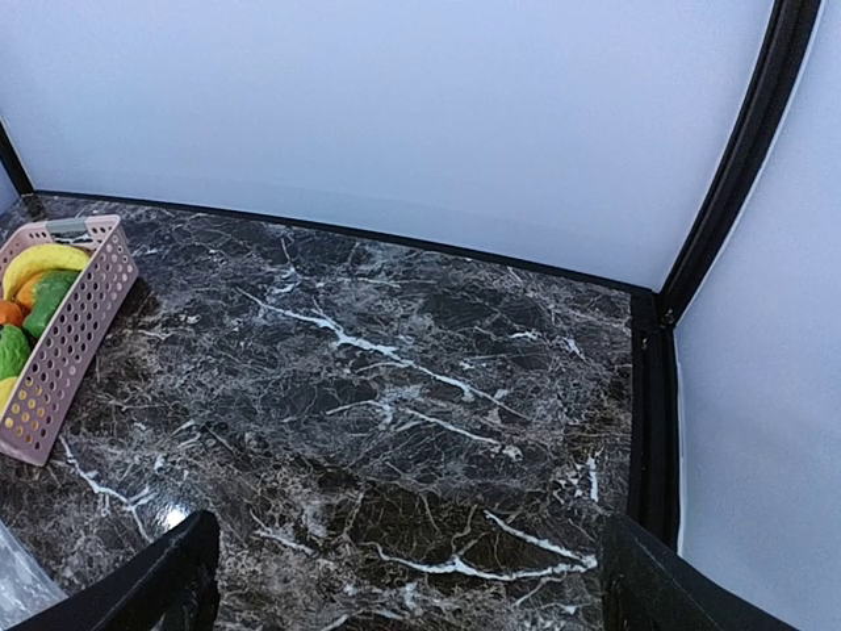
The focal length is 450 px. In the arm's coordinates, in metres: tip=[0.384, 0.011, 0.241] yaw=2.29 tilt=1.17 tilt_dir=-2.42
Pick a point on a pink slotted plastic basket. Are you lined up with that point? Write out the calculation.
Pink slotted plastic basket: pixel (33, 414)
Spot straight below the gripper: (411, 613)
Offset right in the picture ≈ -0.349 m
Offset up in the picture ≈ 0.114 m
Picture right, in the arm's axes = (cos(yaw), sin(yaw)) = (cos(2.29), sin(2.29)) = (-0.659, 0.752)
Picture up, in the arm's axes = (-sin(yaw), cos(yaw)) = (-0.752, -0.659)
Move = offset right × picture right + offset up × picture up = -0.349 × (-0.659, 0.752) + 0.114 × (-0.752, -0.659) = (0.144, -0.338) m
Target = tip + move = (0.384, 0.011) + (0.144, -0.338) = (0.528, -0.327) m
Length of the move = √(0.144² + (-0.338)²) = 0.367 m
Lined up (within 0.02 m)? 0.367 ≥ 0.02, so no
